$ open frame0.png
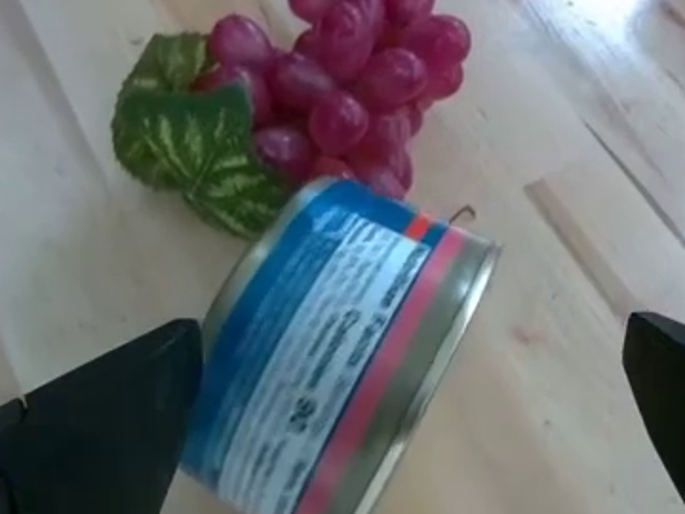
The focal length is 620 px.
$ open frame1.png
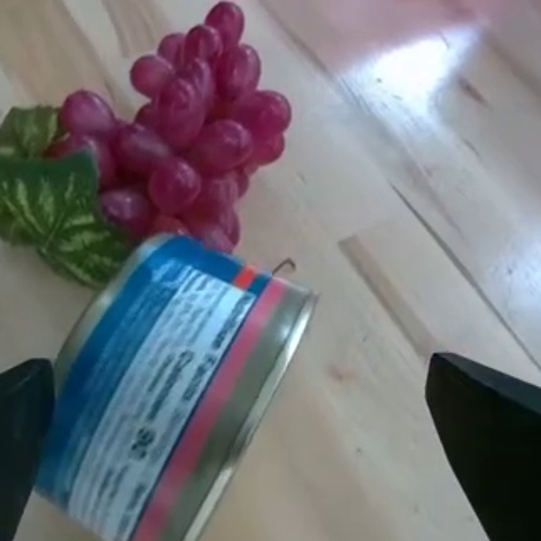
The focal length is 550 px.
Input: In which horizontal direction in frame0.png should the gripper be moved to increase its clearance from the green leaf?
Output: Right.
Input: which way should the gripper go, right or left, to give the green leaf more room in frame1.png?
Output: Right.
